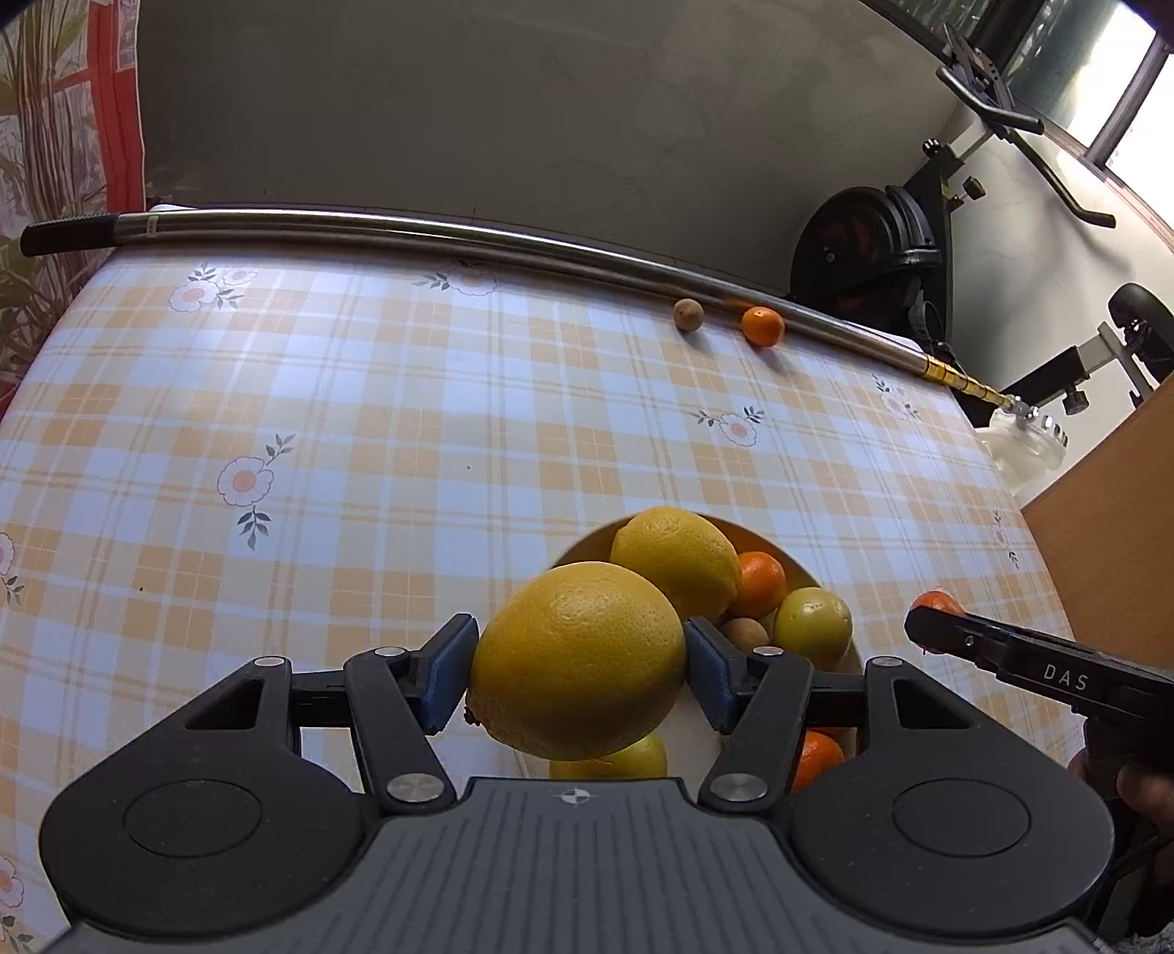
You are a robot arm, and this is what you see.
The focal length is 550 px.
Q1. How much is the width of the big lemon at pixel (x=580, y=664)? Reply in plain English.
A1. A grasp on the big lemon at pixel (x=580, y=664) requires a jaw opening of about 1.8 in.

Q2. Estimate the distance between the camera and the big lemon at pixel (x=580, y=664). Reply in plain English.
A2. From where the picture was taken, the big lemon at pixel (x=580, y=664) is about 4.4 in away.

Q3. In this picture, how far from the camera is the long metal pole at pixel (x=368, y=230)? Reply in plain English.
A3. In this image, the depth of the long metal pole at pixel (x=368, y=230) is roughly 14.6 in.

